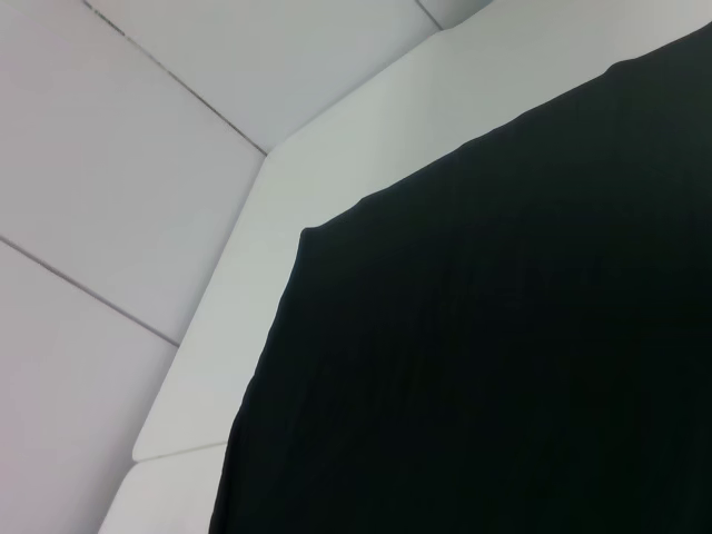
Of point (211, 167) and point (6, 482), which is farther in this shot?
point (211, 167)

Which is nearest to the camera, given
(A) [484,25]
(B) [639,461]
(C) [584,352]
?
(B) [639,461]

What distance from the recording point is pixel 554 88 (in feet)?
2.086

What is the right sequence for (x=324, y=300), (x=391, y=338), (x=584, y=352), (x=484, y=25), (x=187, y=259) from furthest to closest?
1. (x=187, y=259)
2. (x=484, y=25)
3. (x=324, y=300)
4. (x=391, y=338)
5. (x=584, y=352)

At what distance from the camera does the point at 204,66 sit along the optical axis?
1.027 meters

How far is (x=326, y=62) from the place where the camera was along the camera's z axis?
38.87 inches

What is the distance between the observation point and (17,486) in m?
0.783

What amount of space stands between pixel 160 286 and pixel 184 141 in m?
0.234

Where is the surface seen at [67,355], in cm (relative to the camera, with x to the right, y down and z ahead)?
(-37.2, 10.8, 85.6)

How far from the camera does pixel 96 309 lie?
89.4 cm

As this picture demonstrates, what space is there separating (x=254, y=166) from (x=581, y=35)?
2.012 ft

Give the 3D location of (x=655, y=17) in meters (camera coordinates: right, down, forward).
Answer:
(0.252, -0.217, 0.586)

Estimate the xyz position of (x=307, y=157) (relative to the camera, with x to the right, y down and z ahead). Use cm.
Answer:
(-8.2, -16.7, 100.3)

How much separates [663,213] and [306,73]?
67.9 cm

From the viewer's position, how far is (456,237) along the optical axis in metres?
0.591

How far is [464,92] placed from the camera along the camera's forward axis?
0.763 m

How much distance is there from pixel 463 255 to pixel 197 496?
1.193 ft

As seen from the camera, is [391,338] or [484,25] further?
[484,25]

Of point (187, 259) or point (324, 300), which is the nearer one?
point (324, 300)

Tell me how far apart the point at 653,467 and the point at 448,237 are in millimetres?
288

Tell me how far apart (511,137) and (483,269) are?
0.149 meters

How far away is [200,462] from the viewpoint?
71.7 centimetres

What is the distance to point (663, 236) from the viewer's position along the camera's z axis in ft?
1.428
